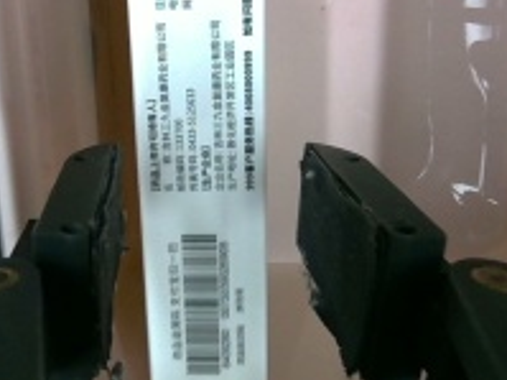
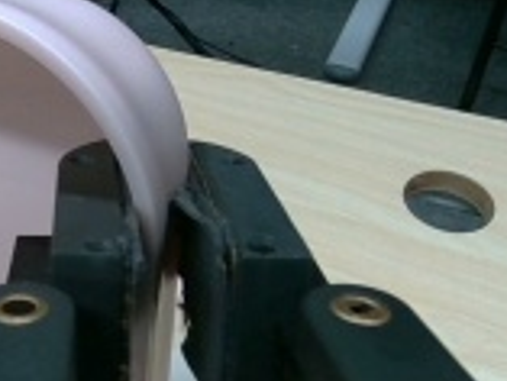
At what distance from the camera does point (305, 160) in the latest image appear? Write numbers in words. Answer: Forty-seven centimetres.
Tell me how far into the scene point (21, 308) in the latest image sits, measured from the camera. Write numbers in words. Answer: Seven centimetres.
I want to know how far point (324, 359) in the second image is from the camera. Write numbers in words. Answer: Seven centimetres.
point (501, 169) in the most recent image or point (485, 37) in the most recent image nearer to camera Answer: Point (501, 169) in the most recent image.
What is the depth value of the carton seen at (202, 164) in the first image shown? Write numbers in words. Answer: Twelve centimetres.
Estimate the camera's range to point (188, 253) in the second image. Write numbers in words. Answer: Nine centimetres.
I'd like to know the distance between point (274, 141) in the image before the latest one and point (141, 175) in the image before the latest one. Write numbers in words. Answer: Ten centimetres.
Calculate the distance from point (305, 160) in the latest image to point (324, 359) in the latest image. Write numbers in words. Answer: Forty centimetres.
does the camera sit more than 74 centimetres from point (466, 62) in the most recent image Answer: Yes.
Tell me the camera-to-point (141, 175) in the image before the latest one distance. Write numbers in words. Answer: Twelve centimetres.
